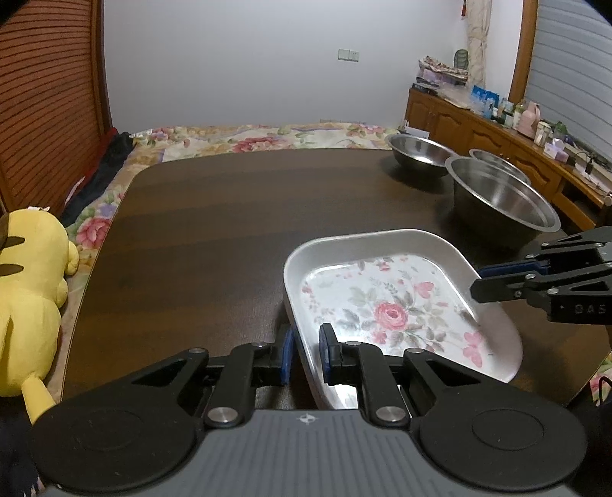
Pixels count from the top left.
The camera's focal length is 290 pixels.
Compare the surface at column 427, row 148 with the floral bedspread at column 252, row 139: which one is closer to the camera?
the surface at column 427, row 148
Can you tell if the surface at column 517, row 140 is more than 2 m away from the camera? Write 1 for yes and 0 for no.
0
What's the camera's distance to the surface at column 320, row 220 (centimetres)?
28.2 cm
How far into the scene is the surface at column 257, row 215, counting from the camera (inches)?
11.1 in
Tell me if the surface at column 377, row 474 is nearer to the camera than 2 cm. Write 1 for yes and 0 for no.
0
